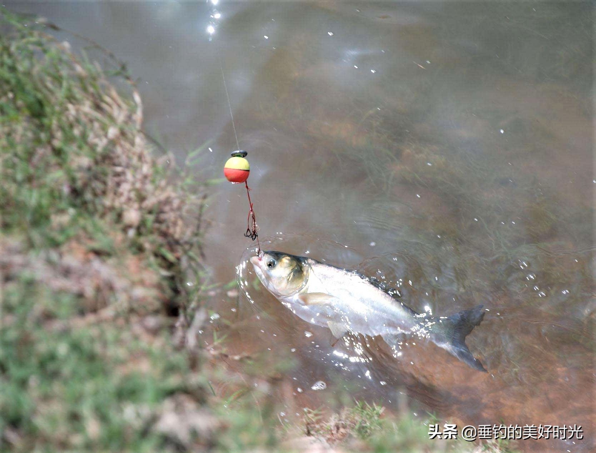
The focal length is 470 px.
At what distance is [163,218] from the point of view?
2232 mm

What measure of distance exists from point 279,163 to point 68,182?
331cm

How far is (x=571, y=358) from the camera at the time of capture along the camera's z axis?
4.35 meters

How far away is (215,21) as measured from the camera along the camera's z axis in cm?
636

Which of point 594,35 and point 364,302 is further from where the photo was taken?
point 594,35

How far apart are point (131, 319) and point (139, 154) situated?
2.80ft

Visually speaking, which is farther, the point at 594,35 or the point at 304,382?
the point at 594,35

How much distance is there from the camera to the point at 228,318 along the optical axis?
4297 mm

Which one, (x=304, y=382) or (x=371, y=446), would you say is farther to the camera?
(x=304, y=382)

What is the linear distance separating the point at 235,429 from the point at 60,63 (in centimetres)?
200

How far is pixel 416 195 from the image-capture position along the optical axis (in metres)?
5.28

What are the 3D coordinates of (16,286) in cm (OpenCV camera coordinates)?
(-107, 23, 178)

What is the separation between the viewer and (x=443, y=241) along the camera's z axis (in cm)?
499

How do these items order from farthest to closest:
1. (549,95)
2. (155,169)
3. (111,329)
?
(549,95), (155,169), (111,329)

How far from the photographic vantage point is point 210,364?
9.37 feet

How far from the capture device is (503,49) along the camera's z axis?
651 centimetres

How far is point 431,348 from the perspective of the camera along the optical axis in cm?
435

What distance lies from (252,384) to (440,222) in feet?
9.17

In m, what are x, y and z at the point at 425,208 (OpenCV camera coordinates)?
(1.41, -0.20, 5.19)

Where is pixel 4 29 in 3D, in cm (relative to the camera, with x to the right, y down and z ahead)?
(-309, -207, 491)

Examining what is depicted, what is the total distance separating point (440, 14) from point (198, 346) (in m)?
6.42

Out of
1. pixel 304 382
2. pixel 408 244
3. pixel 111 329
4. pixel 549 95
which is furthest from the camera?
pixel 549 95

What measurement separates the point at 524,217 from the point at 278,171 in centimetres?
283
